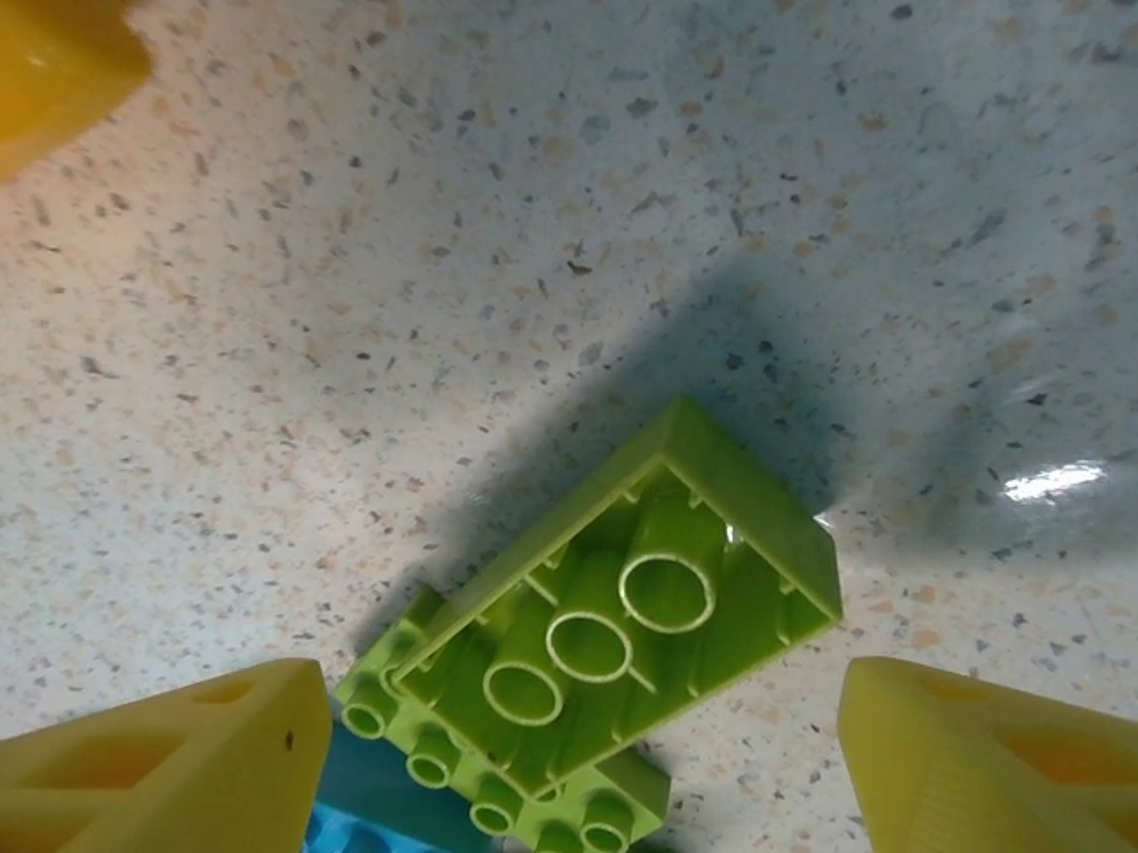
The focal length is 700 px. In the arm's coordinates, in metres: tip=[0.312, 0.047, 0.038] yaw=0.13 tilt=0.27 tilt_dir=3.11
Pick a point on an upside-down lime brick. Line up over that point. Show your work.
Upside-down lime brick: pixel (623, 613)
Where the gripper would land: (598, 644)
Gap right in the image ≈ 0.004 m
Gap up in the image ≈ 0.006 m
Image right, in the arm's axes = (cos(yaw), sin(yaw)) = (cos(0.13), sin(0.13)) = (0.992, 0.130)
Image up, in the arm's axes = (-sin(yaw), cos(yaw)) = (-0.130, 0.992)
Move = gap right * image right + gap up * image up = 0.004 * (0.992, 0.130) + 0.006 * (-0.130, 0.992) = (0.003, 0.006) m
New position = tip + move = (0.312, 0.047) + (0.003, 0.006) = (0.315, 0.053) m
Length of the move = sqrt(0.003^2 + 0.006^2) = 0.007 m
Lined up before the move (within 0.02 m)? 0.007 < 0.02, so yes
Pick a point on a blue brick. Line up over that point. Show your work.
Blue brick: pixel (347, 827)
Where the gripper would land: (598, 644)
Gap right in the image ≈ -0.054 m
Gap up in the image ≈ -0.063 m
Image right, in the arm's axes = (cos(yaw), sin(yaw)) = (cos(0.13), sin(0.13)) = (0.992, 0.130)
Image up, in the arm's axes = (-sin(yaw), cos(yaw)) = (-0.130, 0.992)
Move = gap right * image right + gap up * image up = -0.054 * (0.992, 0.130) + (-0.063) * (-0.130, 0.992) = (-0.045, -0.070) m
New position = tip + move = (0.312, 0.047) + (-0.045, -0.070) = (0.267, -0.023) m
Length of the move = sqrt((-0.045)^2 + (-0.070)^2) = 0.083 m
Lined up before the move (within 0.02 m)? 0.083 >= 0.02, so no
